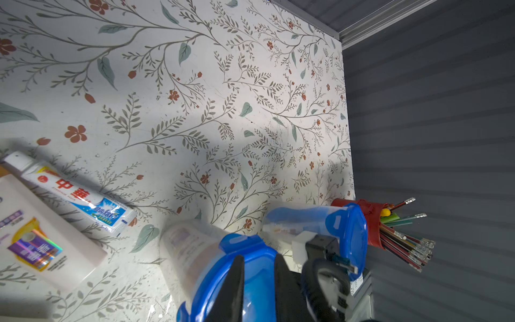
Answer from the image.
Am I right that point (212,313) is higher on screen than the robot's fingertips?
No
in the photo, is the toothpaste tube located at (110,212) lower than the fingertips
No
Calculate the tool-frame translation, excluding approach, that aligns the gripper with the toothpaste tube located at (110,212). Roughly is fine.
Left 15 centimetres and down 4 centimetres
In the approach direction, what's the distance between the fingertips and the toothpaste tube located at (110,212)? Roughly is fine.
8 centimetres
